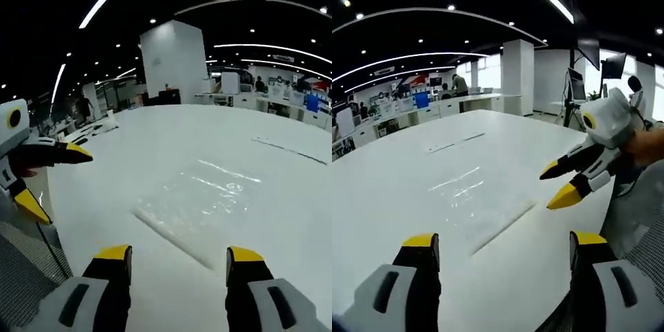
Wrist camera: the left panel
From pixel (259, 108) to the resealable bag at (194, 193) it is 2341 mm.
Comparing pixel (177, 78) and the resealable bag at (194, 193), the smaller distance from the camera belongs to the resealable bag at (194, 193).
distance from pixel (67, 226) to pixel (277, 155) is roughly 557 mm
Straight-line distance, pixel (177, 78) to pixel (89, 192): 2501 mm.
